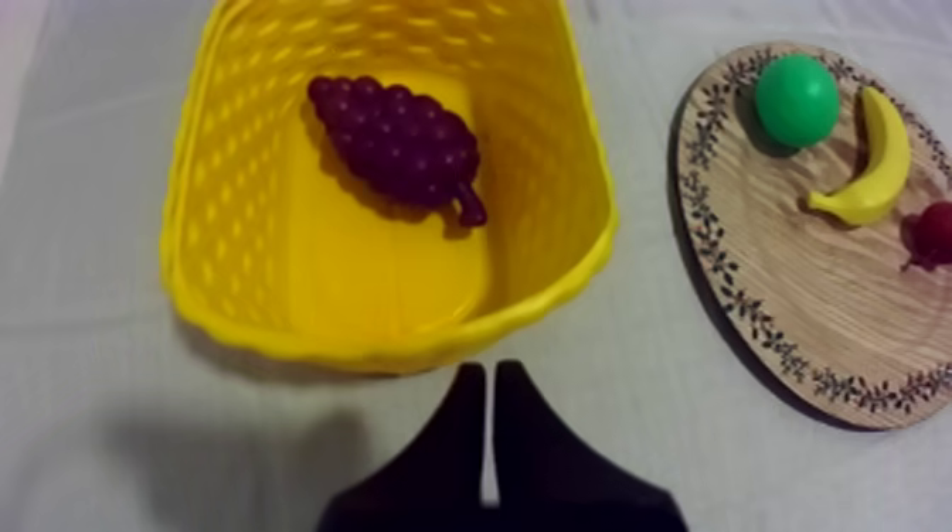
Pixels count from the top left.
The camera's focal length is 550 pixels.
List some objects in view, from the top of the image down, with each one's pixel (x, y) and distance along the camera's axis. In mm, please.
- green ball: [796, 96]; 320 mm
- purple toy grapes: [411, 149]; 299 mm
- yellow toy banana: [871, 197]; 323 mm
- red toy fruit: [931, 232]; 316 mm
- yellow plastic basket: [269, 248]; 313 mm
- round wooden board: [833, 311]; 324 mm

